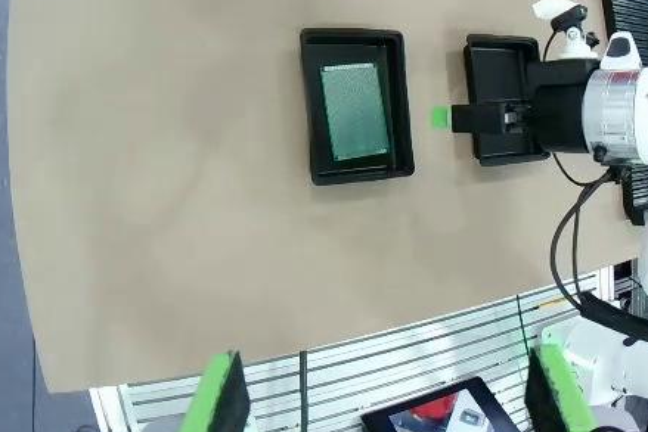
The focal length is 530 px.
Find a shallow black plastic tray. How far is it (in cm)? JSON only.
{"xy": [325, 47], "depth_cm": 65.0}
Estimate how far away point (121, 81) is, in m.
0.537
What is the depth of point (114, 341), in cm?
53.9
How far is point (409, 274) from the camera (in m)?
0.717
